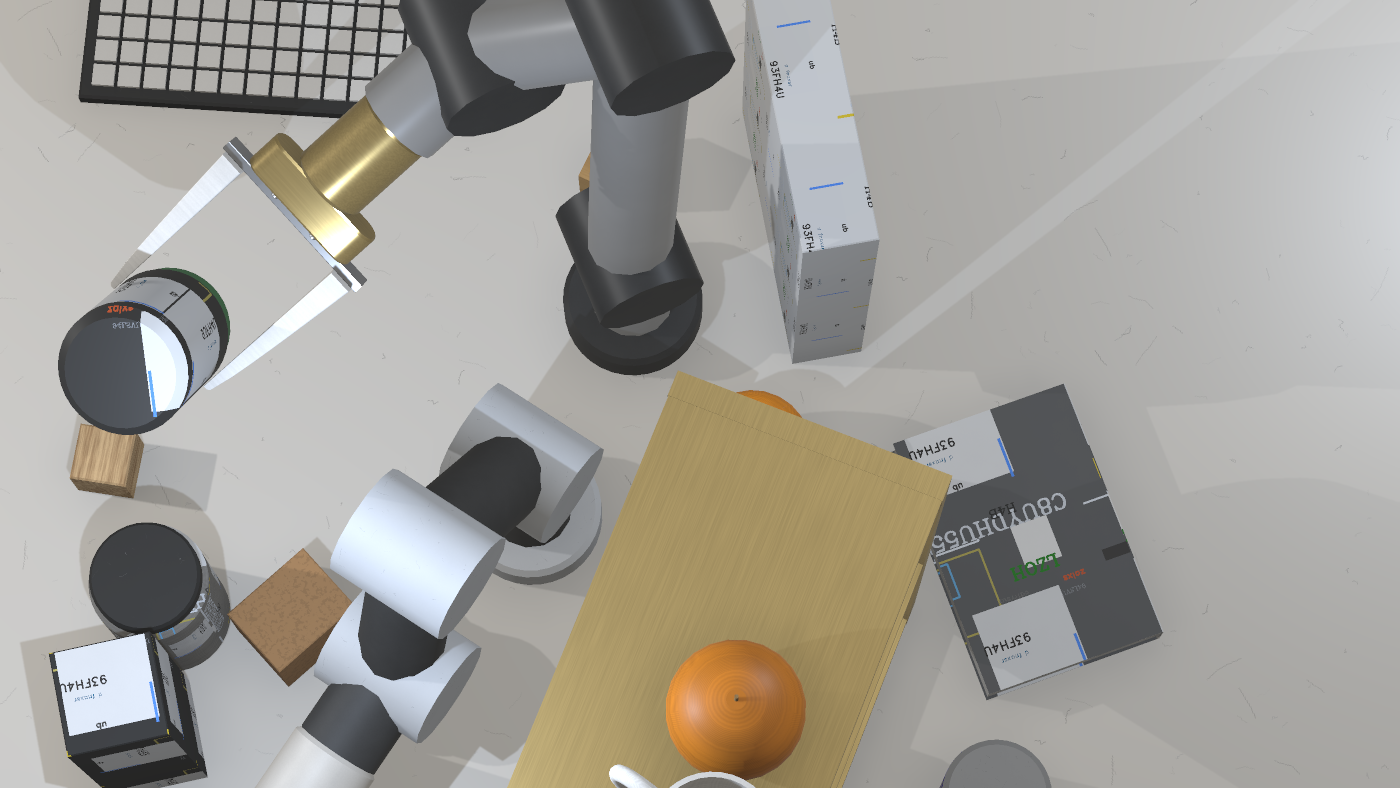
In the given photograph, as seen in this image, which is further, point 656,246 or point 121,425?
point 656,246

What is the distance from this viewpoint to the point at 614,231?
2357 mm

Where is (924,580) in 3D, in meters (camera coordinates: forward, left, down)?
(2.582, -0.160, 0.133)

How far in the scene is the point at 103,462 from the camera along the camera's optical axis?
2.563 metres

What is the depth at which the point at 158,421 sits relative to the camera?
7.252ft

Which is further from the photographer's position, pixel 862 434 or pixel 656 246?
pixel 862 434

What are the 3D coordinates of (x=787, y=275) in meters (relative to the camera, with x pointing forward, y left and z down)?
(2.515, -0.061, -0.082)

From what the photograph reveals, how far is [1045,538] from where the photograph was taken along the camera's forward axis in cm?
256.3

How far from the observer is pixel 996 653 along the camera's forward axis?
254.3cm

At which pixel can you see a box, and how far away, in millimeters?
(809,175), 2362 millimeters

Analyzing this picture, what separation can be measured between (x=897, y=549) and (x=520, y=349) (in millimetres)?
526

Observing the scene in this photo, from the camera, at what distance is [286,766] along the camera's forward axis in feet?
7.766

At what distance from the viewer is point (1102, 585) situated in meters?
2.555

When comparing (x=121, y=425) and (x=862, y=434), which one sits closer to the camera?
(x=121, y=425)

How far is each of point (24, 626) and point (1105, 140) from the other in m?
0.859

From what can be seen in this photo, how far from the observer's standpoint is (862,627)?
7.110 ft

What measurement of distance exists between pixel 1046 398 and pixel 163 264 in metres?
0.649

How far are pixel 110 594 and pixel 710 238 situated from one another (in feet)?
1.704
